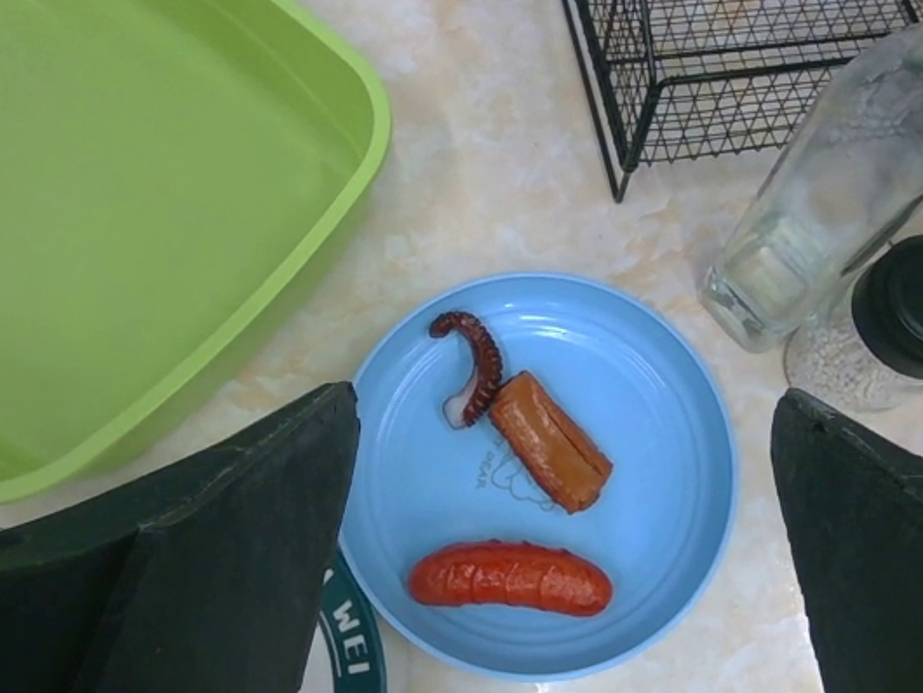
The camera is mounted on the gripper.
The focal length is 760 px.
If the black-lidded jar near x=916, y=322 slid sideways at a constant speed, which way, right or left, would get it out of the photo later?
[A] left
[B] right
A
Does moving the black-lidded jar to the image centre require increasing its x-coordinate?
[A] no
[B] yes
A
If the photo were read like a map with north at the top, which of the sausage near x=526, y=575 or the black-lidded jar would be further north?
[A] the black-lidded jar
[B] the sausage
A
